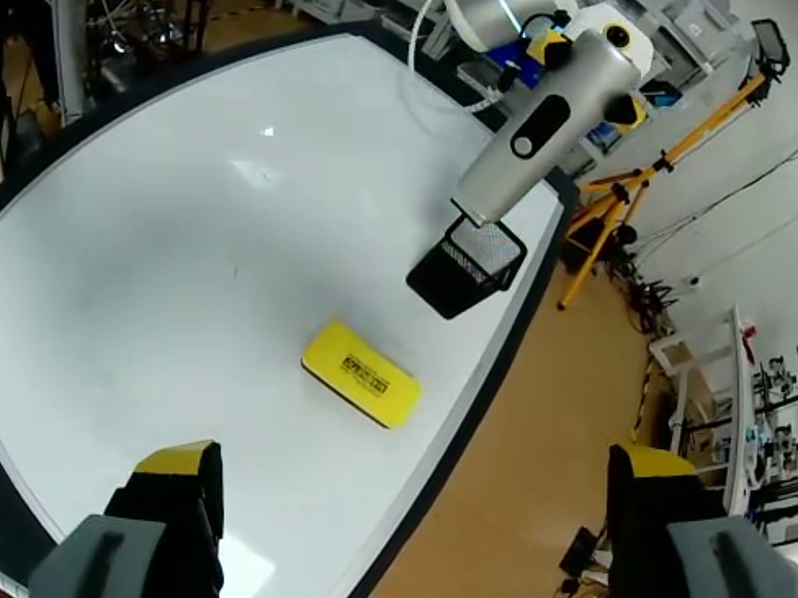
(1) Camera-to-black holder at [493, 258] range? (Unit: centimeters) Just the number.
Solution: 36.5
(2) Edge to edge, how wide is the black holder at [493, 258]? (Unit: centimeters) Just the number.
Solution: 7.1
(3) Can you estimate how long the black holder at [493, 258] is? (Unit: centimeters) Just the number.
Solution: 11.9
